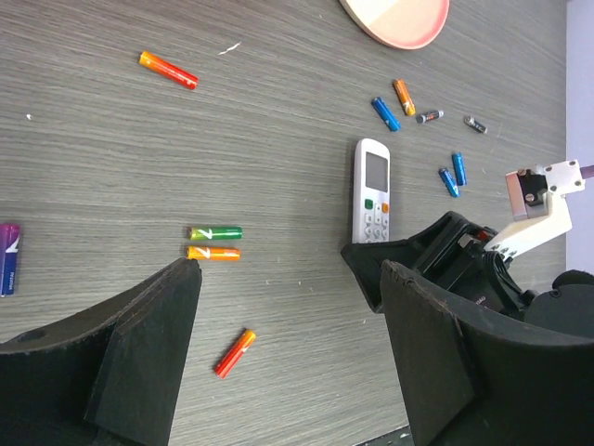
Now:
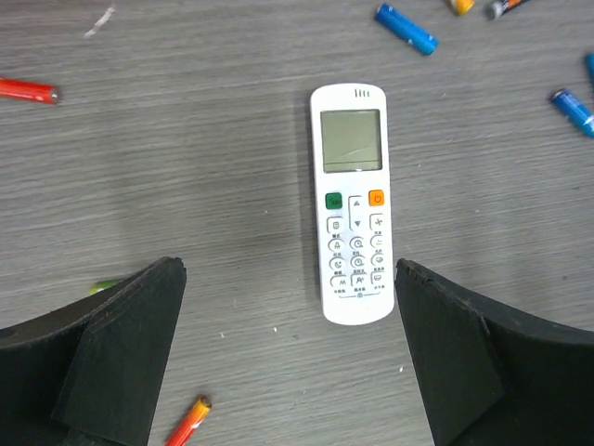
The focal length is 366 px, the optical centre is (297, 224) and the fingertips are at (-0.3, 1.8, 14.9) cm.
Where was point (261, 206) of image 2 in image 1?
[303, 195]
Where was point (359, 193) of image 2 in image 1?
[379, 203]
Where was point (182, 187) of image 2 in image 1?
[259, 170]
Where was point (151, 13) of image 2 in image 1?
[261, 55]
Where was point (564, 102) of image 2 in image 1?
[445, 175]
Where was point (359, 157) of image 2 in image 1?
[378, 182]
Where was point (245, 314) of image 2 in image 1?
[283, 269]
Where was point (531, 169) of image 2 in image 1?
[430, 207]
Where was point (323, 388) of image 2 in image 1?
[321, 331]
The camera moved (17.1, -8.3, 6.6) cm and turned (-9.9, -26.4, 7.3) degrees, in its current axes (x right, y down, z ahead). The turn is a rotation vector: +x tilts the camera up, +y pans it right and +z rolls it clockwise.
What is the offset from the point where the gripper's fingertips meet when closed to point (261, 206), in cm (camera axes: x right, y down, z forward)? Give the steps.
In image 1: (303, 195)
Lens distortion: small
Without the rotation = (303, 195) rotated by (9.9, 26.4, -7.3) degrees = (480, 108)
Disparity in x = 480 - 261 = 219 px
Pixels from centre = 480 - 297 = 183 px
Depth = (focal length * move right - pixels from centre * move ahead) / disparity = (366 * 17.1 - 183 * 6.6) / 219 = (6258.6 - 1207.8) / 219 = 5050.8 / 219 = 23.1 cm
Right of the camera = (x - centre x) * depth / focal length = (261 - 297) * 23.1 / 366 = -2.3 cm
Down from the camera = (y - centre y) * depth / focal length = (206 - 224) * 23.1 / 366 = -1.1 cm
Offset = (right, down, depth) - fingertips = (-2.3, -1.1, 23.1) - (-0.3, 1.8, 14.9) = (-2.0, -2.9, 8.2) cm
Between the fingers? no
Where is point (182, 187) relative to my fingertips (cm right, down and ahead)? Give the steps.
In image 1: (259, 170)
Lens distortion: small
Without the rotation = (259, 170) rotated by (9.9, 26.4, -7.3) degrees = (424, 91)
Disparity in x = 424 - 182 = 242 px
Pixels from centre = 424 - 297 = 127 px
Depth = (focal length * move right - pixels from centre * move ahead) / disparity = (366 * 17.1 - 127 * 6.6) / 242 = (6258.6 - 838.2) / 242 = 5420.4 / 242 = 22.4 cm
Right of the camera = (x - centre x) * depth / focal length = (182 - 297) * 22.4 / 366 = -7.0 cm
Down from the camera = (y - centre y) * depth / focal length = (187 - 224) * 22.4 / 366 = -2.3 cm
Offset = (right, down, depth) - fingertips = (-7.0, -2.3, 22.4) - (-0.3, 1.8, 14.9) = (-6.7, -4.1, 7.5) cm
Between the fingers? no
